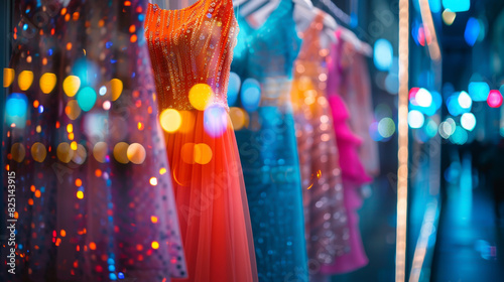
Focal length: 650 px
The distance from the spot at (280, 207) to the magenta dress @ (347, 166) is 1.4 ft.
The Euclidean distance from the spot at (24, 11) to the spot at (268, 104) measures 4.4 ft.
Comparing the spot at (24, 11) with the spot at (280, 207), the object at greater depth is the spot at (280, 207).
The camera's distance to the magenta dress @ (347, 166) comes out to 11.2 ft.
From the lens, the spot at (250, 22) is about 11.6 ft away.
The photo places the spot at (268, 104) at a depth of 11.6 ft.
